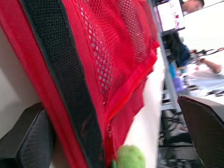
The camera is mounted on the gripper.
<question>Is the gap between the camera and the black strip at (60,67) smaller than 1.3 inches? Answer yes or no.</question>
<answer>no</answer>
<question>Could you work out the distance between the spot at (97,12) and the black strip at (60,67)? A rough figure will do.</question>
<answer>3 inches</answer>
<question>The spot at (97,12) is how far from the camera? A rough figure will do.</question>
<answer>6 inches</answer>
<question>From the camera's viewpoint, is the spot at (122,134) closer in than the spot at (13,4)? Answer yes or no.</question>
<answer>no</answer>
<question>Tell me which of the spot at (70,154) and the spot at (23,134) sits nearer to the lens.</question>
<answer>the spot at (23,134)</answer>
